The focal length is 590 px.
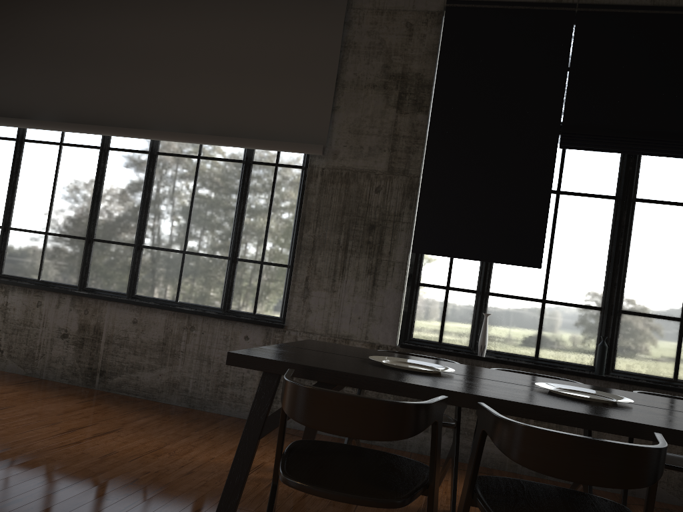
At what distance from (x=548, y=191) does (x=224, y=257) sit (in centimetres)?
330

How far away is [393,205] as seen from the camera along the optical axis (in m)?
5.80

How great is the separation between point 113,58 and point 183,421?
4.04 meters

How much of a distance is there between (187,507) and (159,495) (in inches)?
9.4

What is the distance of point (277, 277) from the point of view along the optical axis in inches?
241

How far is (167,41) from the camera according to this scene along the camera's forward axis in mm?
6396

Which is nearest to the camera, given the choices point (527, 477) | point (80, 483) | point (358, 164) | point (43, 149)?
point (80, 483)

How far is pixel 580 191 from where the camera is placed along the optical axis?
18.2ft

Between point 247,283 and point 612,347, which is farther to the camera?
point 247,283

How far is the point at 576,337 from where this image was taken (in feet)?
17.9

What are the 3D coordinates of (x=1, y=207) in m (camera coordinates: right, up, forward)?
(-3.95, 0.78, 6.87)

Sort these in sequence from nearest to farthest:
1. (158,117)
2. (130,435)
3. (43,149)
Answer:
(130,435) → (158,117) → (43,149)

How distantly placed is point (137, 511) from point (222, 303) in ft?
9.96

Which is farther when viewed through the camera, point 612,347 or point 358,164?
point 358,164

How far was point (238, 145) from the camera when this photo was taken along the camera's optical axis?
19.8 ft

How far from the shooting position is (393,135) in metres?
5.84

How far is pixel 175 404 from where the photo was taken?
20.2ft

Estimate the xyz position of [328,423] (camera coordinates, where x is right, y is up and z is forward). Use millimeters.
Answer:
(-52, -598, 2378)

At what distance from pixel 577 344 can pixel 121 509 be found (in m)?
4.07

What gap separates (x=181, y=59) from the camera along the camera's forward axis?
6.35 meters

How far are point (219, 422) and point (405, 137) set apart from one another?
3308 mm

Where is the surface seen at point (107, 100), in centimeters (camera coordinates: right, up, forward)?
(-257, 193, 651)

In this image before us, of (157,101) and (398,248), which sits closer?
(398,248)
